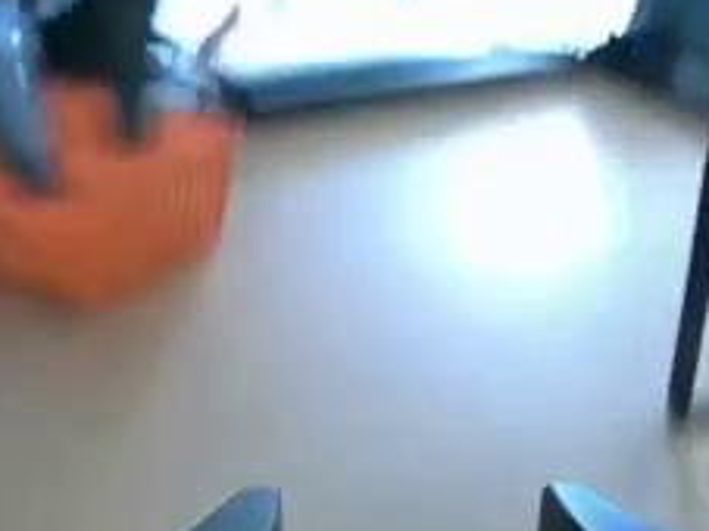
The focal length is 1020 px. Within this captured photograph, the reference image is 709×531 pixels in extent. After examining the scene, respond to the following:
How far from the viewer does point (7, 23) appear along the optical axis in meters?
0.300

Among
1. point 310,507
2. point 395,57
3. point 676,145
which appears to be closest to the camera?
point 310,507

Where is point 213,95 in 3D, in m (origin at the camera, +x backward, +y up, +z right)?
(-0.667, 0.107, -0.090)

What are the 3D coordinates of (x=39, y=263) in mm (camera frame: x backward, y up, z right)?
(-452, 0, -139)

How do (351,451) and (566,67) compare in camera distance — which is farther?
(566,67)

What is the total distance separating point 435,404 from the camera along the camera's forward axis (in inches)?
15.17

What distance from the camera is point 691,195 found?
1.832 ft

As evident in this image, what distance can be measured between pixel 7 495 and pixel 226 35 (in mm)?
469

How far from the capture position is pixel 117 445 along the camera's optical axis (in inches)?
14.35

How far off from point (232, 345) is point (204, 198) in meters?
0.087

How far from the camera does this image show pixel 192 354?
418mm

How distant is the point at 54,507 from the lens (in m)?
0.332

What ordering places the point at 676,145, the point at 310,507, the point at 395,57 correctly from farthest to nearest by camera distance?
1. the point at 395,57
2. the point at 676,145
3. the point at 310,507

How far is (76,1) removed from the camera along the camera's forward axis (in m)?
0.289

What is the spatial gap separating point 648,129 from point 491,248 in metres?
0.204

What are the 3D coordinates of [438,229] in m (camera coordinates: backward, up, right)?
(-0.523, 0.017, 0.042)

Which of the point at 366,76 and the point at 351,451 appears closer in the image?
the point at 351,451

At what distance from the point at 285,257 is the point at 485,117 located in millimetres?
233

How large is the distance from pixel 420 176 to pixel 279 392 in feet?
0.751

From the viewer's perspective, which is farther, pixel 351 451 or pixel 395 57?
pixel 395 57

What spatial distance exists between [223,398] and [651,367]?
0.169 meters

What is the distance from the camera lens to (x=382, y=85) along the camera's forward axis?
708 millimetres

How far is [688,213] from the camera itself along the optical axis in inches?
21.13
